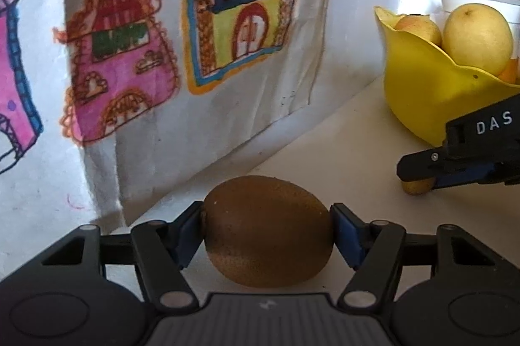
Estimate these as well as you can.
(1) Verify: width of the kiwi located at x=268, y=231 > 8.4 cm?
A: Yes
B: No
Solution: B
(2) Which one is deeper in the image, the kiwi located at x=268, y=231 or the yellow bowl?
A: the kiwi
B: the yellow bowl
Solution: B
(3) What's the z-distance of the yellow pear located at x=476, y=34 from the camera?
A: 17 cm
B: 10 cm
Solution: A
